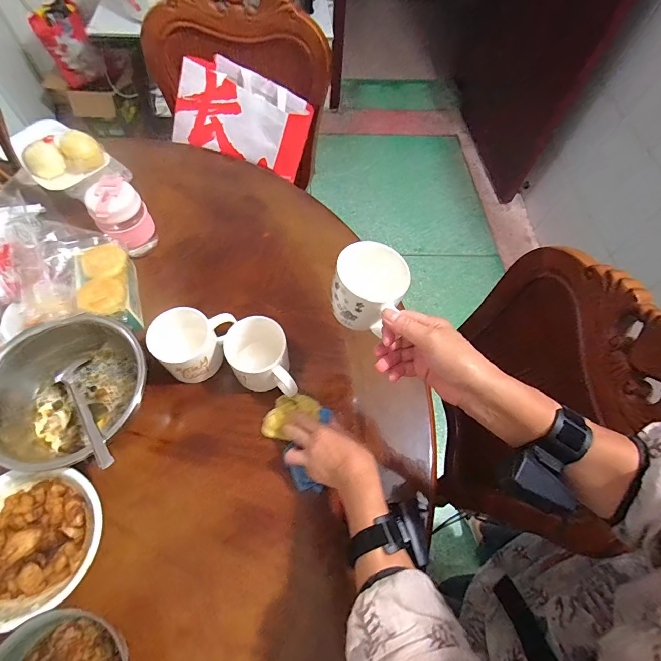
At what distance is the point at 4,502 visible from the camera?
19.19 inches

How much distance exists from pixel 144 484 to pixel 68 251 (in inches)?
15.21

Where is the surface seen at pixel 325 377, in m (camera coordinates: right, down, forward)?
(-0.009, 0.080, 0.613)

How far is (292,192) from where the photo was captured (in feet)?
2.665

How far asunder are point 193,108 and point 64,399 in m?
0.708

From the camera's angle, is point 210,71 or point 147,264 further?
point 210,71

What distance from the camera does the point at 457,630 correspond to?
341 mm

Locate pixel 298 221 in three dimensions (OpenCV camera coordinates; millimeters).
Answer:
(-67, -231, 765)

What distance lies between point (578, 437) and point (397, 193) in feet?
7.020

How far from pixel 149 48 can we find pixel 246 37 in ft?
0.800

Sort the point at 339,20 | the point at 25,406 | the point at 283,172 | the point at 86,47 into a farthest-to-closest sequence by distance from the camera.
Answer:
1. the point at 339,20
2. the point at 86,47
3. the point at 283,172
4. the point at 25,406

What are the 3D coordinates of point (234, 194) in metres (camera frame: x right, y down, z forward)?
(-0.205, -0.290, 0.771)

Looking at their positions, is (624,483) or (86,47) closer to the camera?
(624,483)

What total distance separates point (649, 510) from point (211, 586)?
1.613ft

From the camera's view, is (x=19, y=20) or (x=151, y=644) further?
(x=19, y=20)

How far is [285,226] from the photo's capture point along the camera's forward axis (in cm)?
75.3

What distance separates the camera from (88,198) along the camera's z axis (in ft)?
1.967

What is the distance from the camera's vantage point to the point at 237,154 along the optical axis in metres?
0.919

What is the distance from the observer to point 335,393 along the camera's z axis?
0.600m

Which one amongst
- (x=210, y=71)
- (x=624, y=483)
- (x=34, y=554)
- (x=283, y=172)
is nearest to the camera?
(x=624, y=483)

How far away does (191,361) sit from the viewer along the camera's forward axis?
1.776ft

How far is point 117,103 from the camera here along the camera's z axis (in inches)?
79.16

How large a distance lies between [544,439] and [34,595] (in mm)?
617
